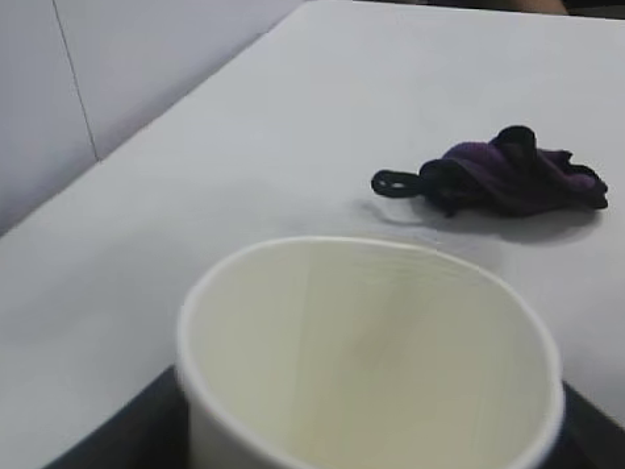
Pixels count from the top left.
(1) From this vantage point, how far off is point [299, 113]? [mm] Roughly is fine. Leave out the unit.
Solution: 508
(2) checking depth order, point [112, 212] or point [121, 456] nearer the camera?
Solution: point [121, 456]
(3) From the viewpoint of this shot, is point [26, 426] under 500 millimeters away? (yes/no)
Solution: Yes.
(4) From where this photo was taken, how far away is point [90, 54]? [mm] Roughly is fine. Leave out the unit.
Solution: 444
(5) Check whether the distance from the camera to point [571, 193] exceeds 200 millimeters. (yes/no)
Solution: Yes.
(6) From the camera, how far is point [198, 225]? [mm] Roughly is fine. Leave out the unit.
Solution: 400
